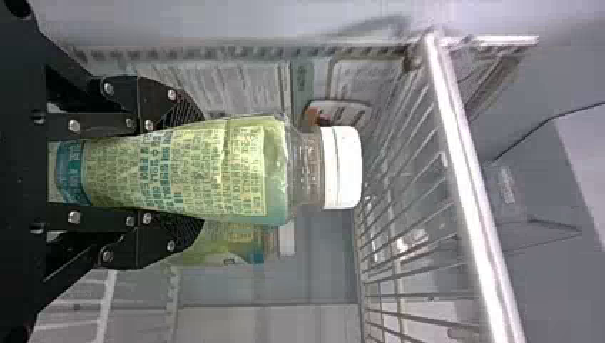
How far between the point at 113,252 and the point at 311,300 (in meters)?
0.390

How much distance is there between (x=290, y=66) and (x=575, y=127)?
1.040ft

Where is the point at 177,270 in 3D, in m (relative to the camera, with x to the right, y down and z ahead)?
(-0.196, 0.152, 0.466)

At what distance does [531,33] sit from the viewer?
0.237 metres

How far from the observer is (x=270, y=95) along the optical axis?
0.989 ft

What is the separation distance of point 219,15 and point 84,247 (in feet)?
0.569

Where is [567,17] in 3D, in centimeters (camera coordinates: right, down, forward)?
(19.0, -11.1, 22.5)

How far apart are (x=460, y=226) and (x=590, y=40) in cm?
21.6

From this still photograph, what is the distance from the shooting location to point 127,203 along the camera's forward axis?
13.5 cm

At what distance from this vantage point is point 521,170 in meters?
0.401

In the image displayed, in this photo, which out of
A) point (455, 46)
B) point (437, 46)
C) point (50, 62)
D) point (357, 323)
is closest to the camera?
point (50, 62)

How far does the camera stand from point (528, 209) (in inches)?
15.20

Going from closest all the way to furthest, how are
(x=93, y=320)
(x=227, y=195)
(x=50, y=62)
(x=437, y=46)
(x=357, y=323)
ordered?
(x=50, y=62) → (x=227, y=195) → (x=437, y=46) → (x=93, y=320) → (x=357, y=323)

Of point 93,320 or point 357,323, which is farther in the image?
point 357,323

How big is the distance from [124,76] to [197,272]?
411mm

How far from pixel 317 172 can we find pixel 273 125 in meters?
0.029

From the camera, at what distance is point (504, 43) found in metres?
0.243

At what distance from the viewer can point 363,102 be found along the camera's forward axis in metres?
0.316

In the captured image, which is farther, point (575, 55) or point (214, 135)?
point (575, 55)

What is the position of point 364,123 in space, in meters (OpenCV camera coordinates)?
(0.064, -0.052, 0.345)

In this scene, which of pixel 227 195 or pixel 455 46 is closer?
pixel 227 195

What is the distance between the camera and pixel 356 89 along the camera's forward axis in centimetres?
29.6

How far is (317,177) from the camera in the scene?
0.139 metres
